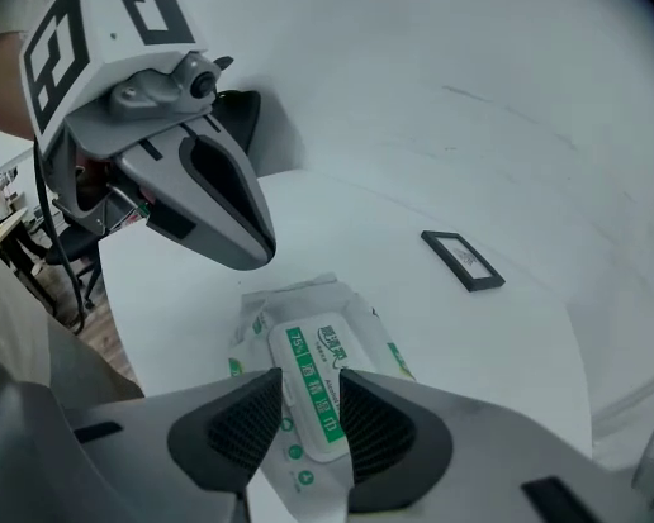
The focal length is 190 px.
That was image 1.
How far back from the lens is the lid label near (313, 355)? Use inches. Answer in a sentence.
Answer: The range from the camera to the lid label near (313, 355) is 4.9 inches.
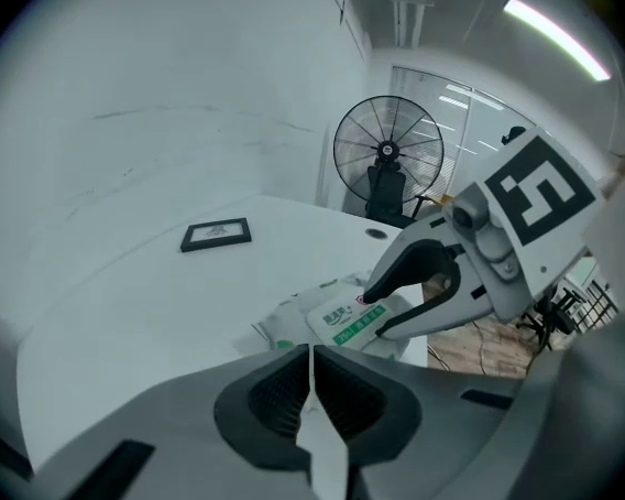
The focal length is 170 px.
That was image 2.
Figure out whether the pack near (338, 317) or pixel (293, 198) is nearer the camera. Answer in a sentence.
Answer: Between pixel (293, 198) and the pack near (338, 317), the lens is nearest to the pack near (338, 317).
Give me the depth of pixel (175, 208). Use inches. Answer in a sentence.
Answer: Looking through the camera, pixel (175, 208) is about 14.6 inches away.
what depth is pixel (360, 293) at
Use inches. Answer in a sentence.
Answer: The estimated depth of pixel (360, 293) from the camera is 8.1 inches.
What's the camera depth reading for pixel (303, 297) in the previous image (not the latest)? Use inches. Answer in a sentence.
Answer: The photo places pixel (303, 297) in the previous image (not the latest) at a depth of 6.7 inches.
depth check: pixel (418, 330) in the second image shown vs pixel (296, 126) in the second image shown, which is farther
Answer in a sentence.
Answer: Comparing pixel (296, 126) in the second image shown and pixel (418, 330) in the second image shown, the more distant object is pixel (296, 126) in the second image shown.
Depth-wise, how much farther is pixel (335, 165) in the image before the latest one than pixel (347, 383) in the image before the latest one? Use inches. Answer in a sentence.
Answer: Depth-wise, pixel (335, 165) in the image before the latest one exceeds pixel (347, 383) in the image before the latest one by 18.9 inches.
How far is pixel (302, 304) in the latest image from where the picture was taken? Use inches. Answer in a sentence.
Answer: Seen from the camera, pixel (302, 304) in the latest image lies at a depth of 7.3 inches.
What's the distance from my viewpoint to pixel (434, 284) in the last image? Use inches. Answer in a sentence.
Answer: The distance between the camera and pixel (434, 284) in the last image comes out to 58.2 inches.
